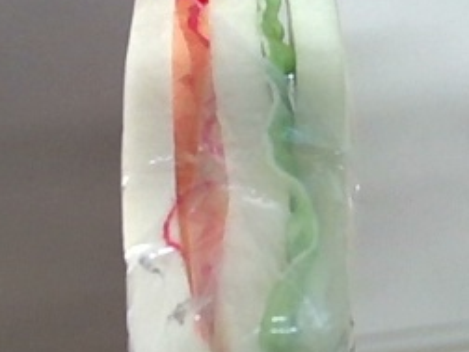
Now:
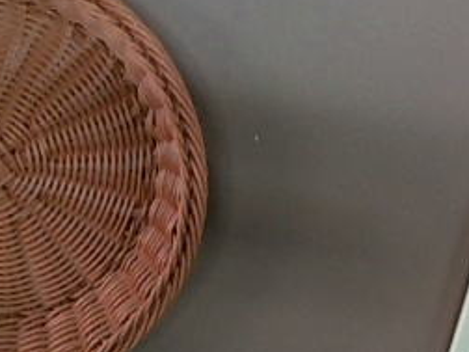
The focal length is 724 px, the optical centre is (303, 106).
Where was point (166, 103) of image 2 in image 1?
out of view
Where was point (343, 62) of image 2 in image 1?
out of view
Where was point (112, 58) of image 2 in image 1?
out of view
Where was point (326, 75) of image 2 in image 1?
out of view
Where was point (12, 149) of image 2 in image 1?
out of view
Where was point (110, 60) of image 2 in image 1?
out of view
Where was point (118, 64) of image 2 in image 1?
out of view
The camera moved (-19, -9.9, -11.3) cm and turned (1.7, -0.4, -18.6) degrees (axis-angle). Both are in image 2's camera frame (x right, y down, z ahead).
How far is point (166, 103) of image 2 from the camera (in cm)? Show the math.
In image 1: out of view, so can't triangulate
Estimated depth ~ 43.9 cm
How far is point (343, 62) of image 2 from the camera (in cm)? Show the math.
In image 1: out of view, so can't triangulate
Estimated depth ~ 49.7 cm
